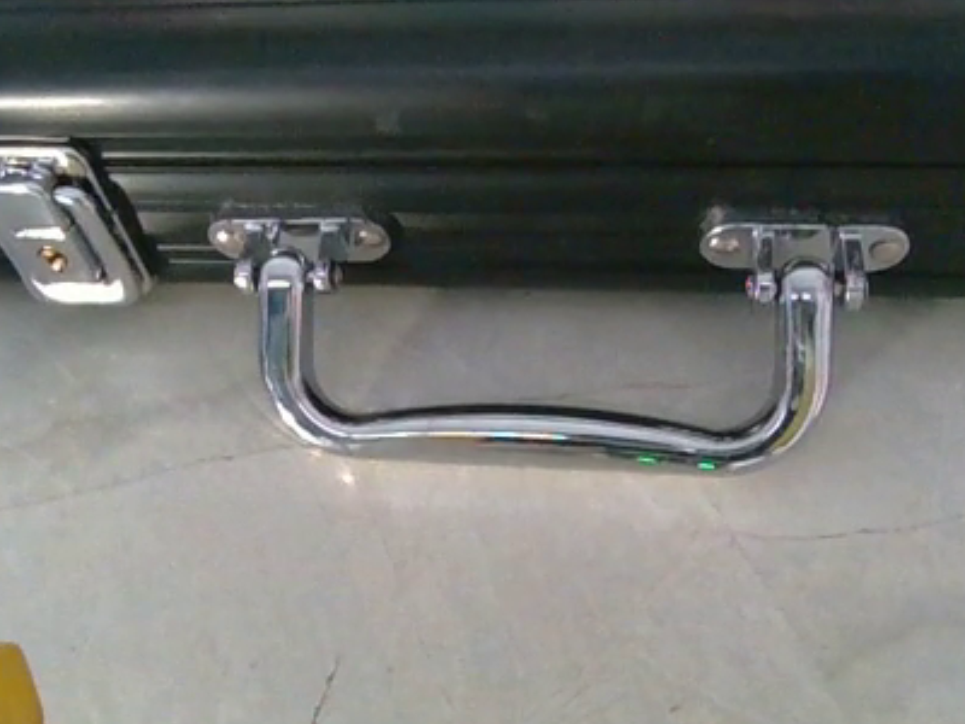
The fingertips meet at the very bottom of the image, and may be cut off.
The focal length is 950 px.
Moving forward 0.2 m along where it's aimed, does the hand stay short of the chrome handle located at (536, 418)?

no

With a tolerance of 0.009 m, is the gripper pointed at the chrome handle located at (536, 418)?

no

